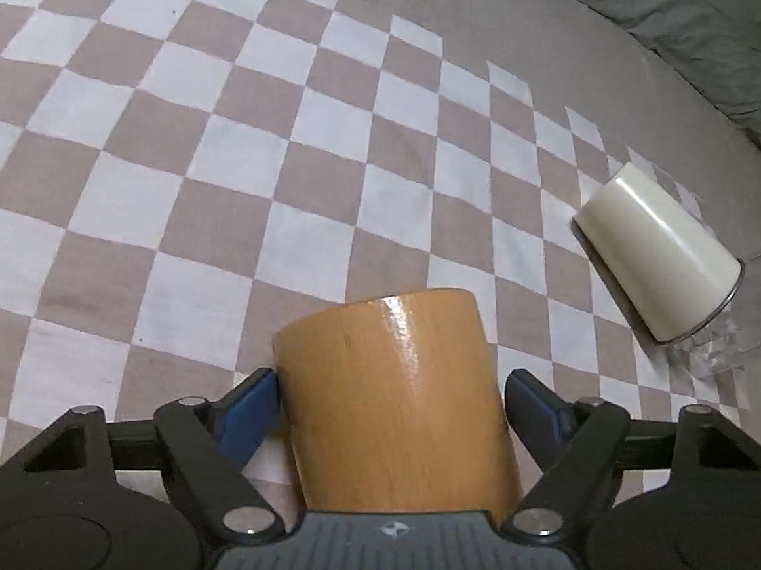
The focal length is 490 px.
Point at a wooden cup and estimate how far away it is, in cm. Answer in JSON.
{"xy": [389, 384], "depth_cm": 12.8}
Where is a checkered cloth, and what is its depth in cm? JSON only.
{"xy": [141, 151], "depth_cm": 19.0}
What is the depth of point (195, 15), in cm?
23.3
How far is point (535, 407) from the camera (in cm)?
12.8
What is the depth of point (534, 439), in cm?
12.9
